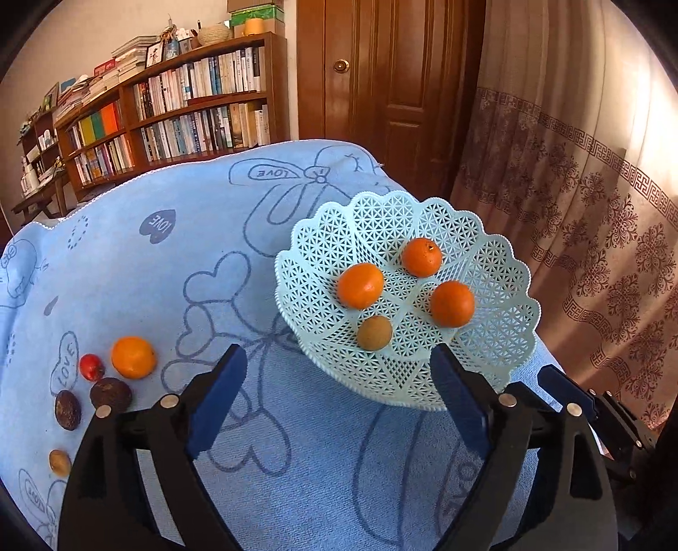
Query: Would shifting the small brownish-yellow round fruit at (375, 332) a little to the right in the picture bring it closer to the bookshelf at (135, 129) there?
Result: No.
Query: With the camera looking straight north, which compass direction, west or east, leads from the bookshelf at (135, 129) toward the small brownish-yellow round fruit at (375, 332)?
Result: East.
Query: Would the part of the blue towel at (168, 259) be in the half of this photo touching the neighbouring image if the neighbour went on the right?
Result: No.
